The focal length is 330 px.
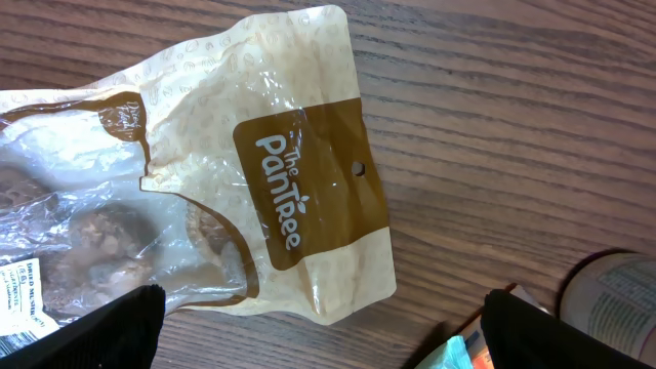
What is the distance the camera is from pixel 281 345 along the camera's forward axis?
0.638 ft

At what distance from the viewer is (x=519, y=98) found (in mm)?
167

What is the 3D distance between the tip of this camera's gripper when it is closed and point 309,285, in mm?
68

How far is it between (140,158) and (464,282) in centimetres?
18.2

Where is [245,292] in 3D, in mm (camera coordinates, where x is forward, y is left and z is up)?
(154, 37, -51)

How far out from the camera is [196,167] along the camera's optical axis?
0.144m

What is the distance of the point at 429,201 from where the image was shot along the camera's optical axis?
0.584 feet

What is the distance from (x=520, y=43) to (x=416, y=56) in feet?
0.169

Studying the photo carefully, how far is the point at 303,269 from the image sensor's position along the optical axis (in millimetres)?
158

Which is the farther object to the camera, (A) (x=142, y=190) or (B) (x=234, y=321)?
(B) (x=234, y=321)

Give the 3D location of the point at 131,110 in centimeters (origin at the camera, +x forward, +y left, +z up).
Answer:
(14.8, 8.7, 3.3)

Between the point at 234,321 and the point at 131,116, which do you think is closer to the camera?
the point at 131,116

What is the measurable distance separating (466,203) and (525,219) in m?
0.036

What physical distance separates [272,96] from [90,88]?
0.273 feet

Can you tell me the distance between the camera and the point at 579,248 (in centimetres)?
18.8

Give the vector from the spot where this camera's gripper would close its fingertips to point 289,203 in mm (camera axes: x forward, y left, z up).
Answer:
(55, 16, 26)

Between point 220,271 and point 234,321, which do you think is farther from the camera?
point 234,321

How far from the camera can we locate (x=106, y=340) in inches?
2.81

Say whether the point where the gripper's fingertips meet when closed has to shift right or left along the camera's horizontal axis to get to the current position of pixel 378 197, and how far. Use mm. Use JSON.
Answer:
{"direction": "right", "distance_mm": 28}

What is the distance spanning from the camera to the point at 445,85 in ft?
0.540

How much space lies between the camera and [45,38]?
0.500ft

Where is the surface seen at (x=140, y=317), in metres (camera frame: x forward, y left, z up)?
(0.084, 0.047, -0.034)

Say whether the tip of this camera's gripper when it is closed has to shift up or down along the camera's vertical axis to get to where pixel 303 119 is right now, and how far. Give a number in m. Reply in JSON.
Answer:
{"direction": "up", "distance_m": 0.063}

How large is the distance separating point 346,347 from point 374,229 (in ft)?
0.259

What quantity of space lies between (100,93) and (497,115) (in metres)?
0.190
